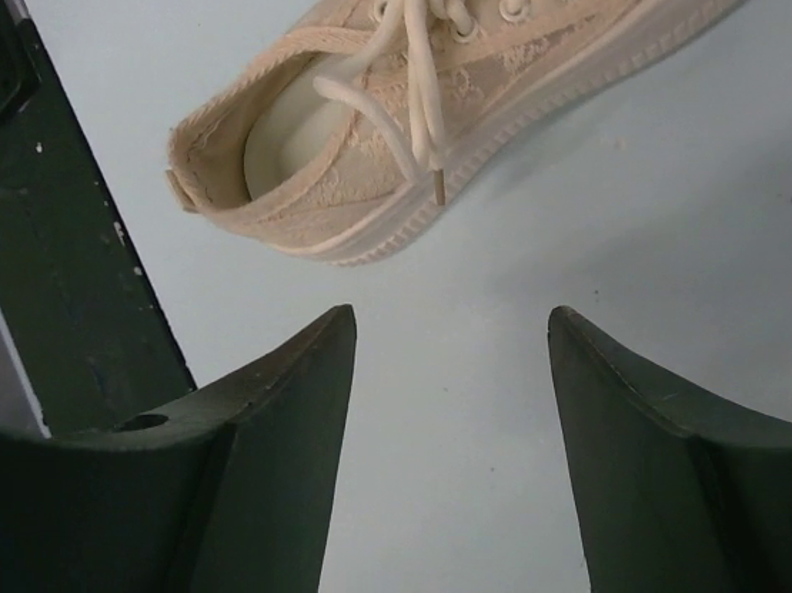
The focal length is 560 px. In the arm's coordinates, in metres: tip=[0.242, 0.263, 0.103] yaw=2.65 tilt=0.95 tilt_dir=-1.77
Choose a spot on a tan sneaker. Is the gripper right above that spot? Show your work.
Tan sneaker: pixel (474, 19)
Where the gripper would land: (532, 294)
Error right in the picture ~ 0.000 m
Error up in the picture ~ 0.089 m
Picture right, in the arm's axes = (cos(yaw), sin(yaw)) = (cos(2.65), sin(2.65)) = (-0.882, 0.472)
Picture up, in the arm's axes = (-sin(yaw), cos(yaw)) = (-0.472, -0.882)
Move = error right * picture right + error up * picture up = 0.000 * (-0.882, 0.472) + 0.089 * (-0.472, -0.882) = (-0.042, -0.078) m
New position = tip + move = (0.242, 0.263) + (-0.042, -0.078) = (0.200, 0.185) m
Length of the move = sqrt((-0.042)**2 + (-0.078)**2) = 0.089 m
Lined up (within 0.02 m)? 0.089 >= 0.02, so no
